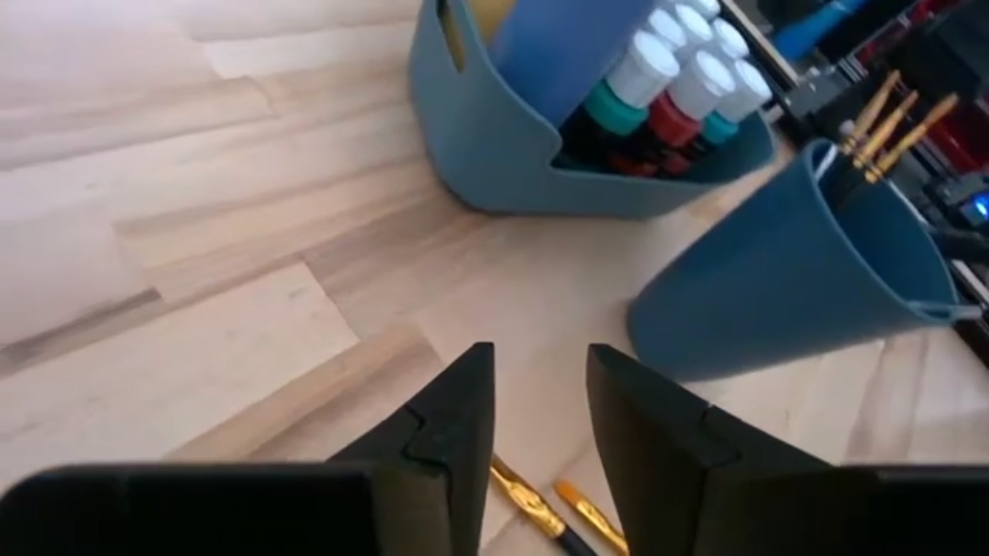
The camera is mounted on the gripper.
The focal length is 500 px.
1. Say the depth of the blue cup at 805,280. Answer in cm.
Its depth is about 19.2 centimetres.
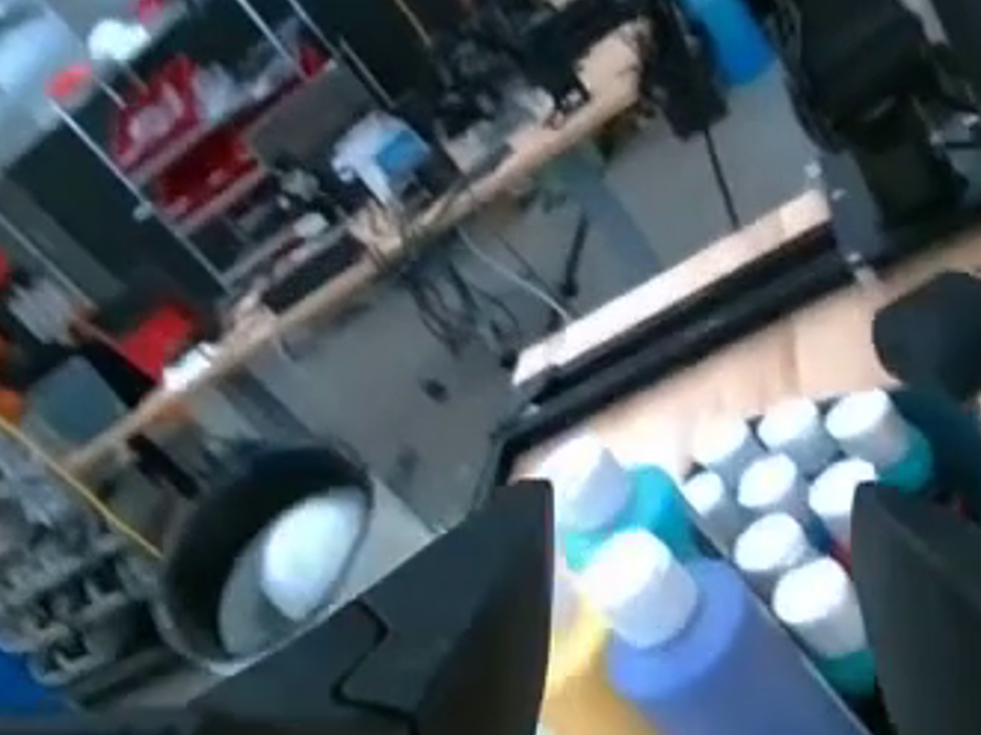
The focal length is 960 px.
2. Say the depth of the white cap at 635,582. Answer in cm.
Its depth is about 27.2 centimetres.
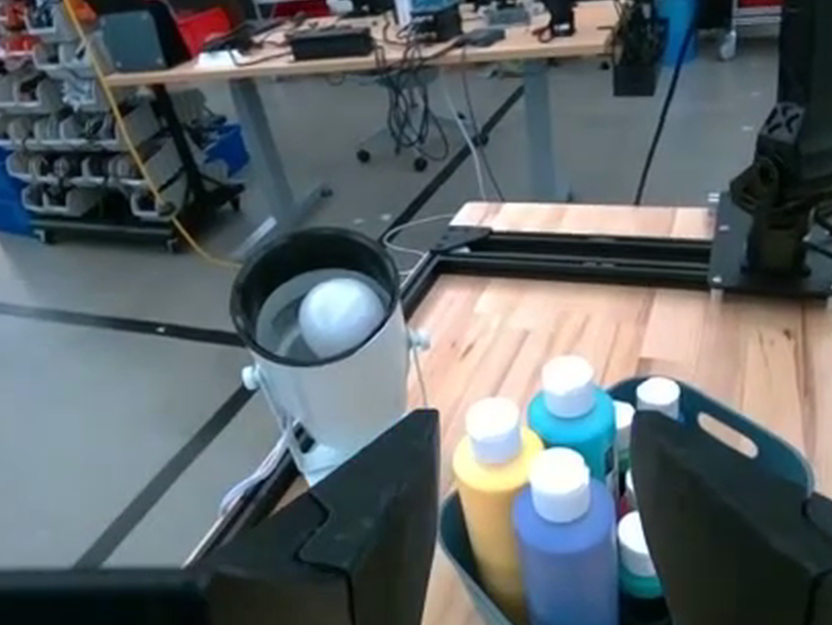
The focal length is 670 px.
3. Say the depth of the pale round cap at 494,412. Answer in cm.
Its depth is about 34.2 centimetres.
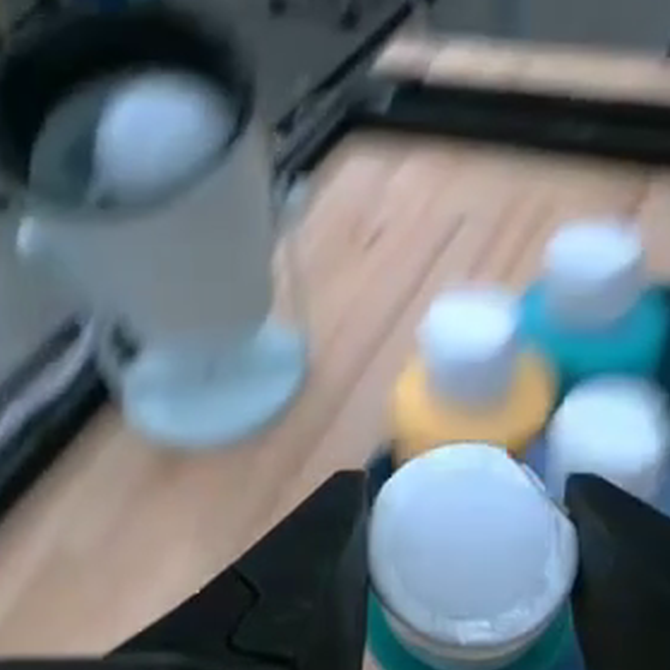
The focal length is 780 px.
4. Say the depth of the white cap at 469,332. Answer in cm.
Its depth is about 22.4 centimetres.
